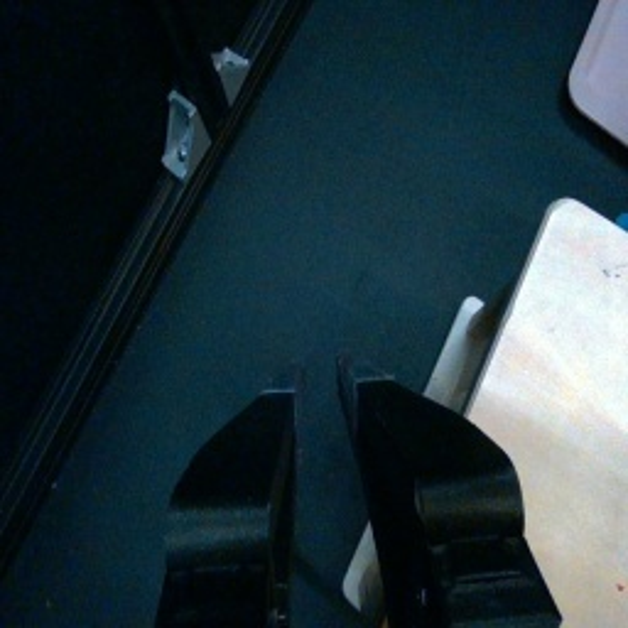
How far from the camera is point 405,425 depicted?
0.092m

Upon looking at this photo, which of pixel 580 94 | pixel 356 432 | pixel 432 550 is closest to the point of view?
pixel 432 550

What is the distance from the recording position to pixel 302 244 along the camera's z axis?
25.9cm

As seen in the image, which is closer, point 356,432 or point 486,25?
point 356,432

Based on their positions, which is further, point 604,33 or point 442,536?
point 604,33

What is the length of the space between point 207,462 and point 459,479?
0.169 ft

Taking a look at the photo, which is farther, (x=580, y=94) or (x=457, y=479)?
(x=580, y=94)

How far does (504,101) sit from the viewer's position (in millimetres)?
262

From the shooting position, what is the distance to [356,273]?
25.3 cm

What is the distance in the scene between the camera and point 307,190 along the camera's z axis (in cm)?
26.2

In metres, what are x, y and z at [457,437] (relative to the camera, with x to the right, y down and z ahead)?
(0.031, 0.019, 0.084)

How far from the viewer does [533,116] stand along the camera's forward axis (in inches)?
10.23

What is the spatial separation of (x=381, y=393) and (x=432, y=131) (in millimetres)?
200

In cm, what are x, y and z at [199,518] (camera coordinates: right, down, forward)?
(-2.1, 2.7, 7.0)

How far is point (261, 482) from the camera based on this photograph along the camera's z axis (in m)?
0.075

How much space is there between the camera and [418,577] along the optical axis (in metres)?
0.079

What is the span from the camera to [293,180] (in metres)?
0.259

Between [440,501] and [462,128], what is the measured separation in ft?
0.786

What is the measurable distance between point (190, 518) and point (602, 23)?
0.329 meters

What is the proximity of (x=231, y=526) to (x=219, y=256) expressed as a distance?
0.663 ft

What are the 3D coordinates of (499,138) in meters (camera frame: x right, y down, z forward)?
(0.124, -0.092, 0.259)

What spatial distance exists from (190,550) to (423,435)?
0.052 metres

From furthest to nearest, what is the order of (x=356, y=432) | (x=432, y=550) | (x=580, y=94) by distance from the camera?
(x=580, y=94)
(x=356, y=432)
(x=432, y=550)
